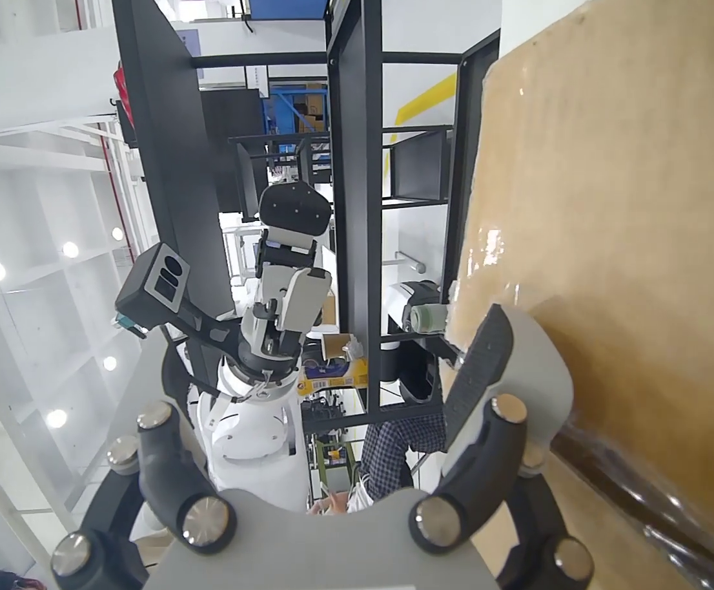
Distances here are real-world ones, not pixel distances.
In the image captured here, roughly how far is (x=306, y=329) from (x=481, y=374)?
12.6 cm

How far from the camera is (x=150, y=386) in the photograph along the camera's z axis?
3.31 inches

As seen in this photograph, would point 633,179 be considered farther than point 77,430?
No

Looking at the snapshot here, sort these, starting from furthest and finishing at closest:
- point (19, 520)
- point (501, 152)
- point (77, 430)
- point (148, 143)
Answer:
1. point (77, 430)
2. point (19, 520)
3. point (148, 143)
4. point (501, 152)

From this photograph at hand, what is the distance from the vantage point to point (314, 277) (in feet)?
0.550

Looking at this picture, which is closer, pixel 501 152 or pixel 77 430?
pixel 501 152

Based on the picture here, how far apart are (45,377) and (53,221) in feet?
5.619

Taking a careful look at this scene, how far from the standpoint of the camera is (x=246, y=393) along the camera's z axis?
0.272 m

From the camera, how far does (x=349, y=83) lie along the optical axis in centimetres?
57.8

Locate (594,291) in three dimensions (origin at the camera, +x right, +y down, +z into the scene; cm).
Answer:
(6.1, 0.0, 8.2)

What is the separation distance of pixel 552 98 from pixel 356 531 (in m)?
0.118

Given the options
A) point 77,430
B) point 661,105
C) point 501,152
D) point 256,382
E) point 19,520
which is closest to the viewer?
point 661,105

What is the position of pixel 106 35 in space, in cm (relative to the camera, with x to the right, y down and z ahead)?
(-231.7, -241.2, 256.5)

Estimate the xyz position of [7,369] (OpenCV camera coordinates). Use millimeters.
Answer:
(-3318, 715, 2632)

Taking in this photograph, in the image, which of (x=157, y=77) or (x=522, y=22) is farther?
(x=157, y=77)

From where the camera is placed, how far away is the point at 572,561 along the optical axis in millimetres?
64

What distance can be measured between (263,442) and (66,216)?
466.4 cm

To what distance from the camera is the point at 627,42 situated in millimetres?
65

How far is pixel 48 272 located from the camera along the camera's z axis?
310.1 cm

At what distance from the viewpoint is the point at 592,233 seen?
81mm

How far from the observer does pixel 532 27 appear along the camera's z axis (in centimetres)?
28.6

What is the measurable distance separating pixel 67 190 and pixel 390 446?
458.9 cm

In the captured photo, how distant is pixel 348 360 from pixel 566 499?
1.865 ft
